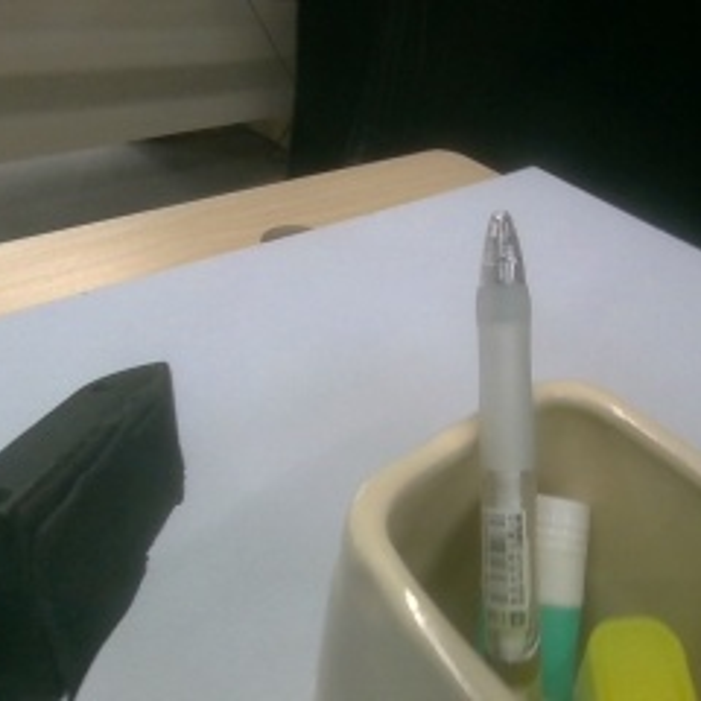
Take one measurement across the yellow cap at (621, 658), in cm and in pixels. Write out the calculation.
Actual span ≈ 1.6 cm
Endpoints: (582, 658), (687, 658)
Span in pixels = 687 - 582 = 105 px
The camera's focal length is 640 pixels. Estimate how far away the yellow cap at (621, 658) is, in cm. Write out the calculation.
Distance = focal length × actual span / span in pixels = 640 × 1.6 / 105 = 9.8 cm
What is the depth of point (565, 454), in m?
0.16
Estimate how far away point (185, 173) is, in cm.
188.8
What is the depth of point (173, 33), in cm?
144.1
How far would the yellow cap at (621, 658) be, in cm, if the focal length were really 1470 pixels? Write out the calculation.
Distance = focal length × actual span / span in pixels = 1470 × 1.6 / 105 = 22.4 cm
